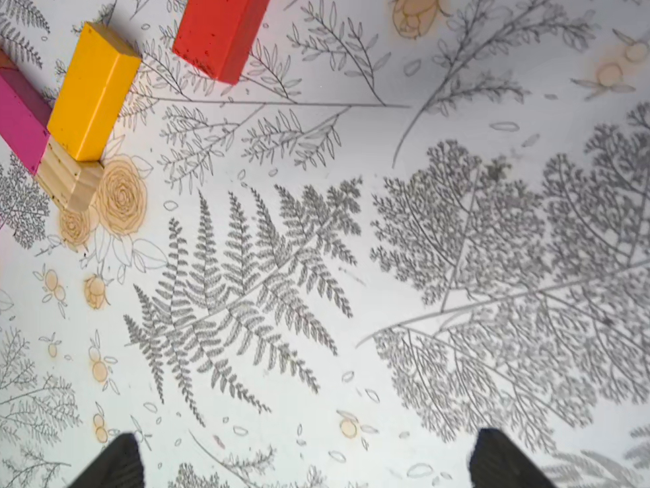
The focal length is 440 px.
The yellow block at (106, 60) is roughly three centimetres across.
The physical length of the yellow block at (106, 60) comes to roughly six centimetres.
